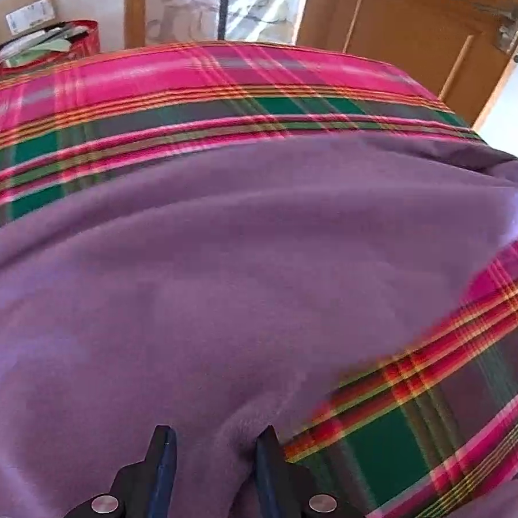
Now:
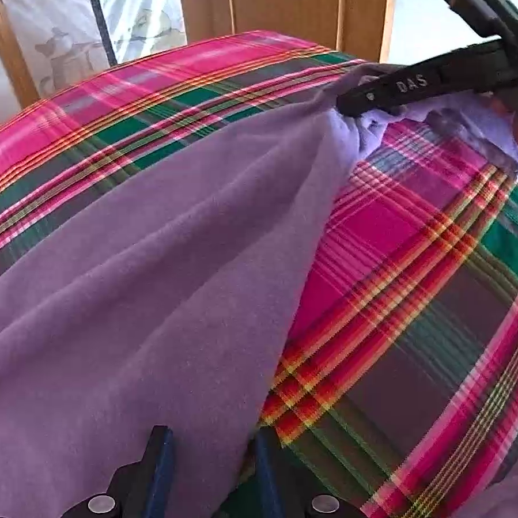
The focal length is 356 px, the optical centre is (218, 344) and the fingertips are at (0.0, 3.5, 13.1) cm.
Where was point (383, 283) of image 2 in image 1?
[470, 317]
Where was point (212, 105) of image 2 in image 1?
[358, 120]
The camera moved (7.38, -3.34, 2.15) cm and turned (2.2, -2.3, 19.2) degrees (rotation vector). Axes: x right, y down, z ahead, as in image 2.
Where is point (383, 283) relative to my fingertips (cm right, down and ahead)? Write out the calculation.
Same point in image 1: (470, 317)
Lens distortion: too large to triangulate
Estimated depth ≈ 15.9 cm
Right of the camera ≈ 8.1 cm
Down from the camera ≈ -3.0 cm
From the fingertips = (right, down, depth) - fingertips = (8.1, -3.0, 15.9) - (0.0, 3.5, 13.1) = (8.1, -6.5, 2.8) cm
Is that point where the fingertips would close? no
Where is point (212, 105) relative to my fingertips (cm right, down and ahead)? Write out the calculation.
Same point in image 1: (358, 120)
Lens distortion: too large to triangulate
Estimated depth ≈ 25.4 cm
Right of the camera ≈ -0.5 cm
Down from the camera ≈ -20.4 cm
From the fingertips = (right, down, depth) - fingertips = (-0.5, -20.4, 25.4) - (0.0, 3.5, 13.1) = (-0.5, -23.9, 12.3) cm
Is that point where the fingertips would close? no
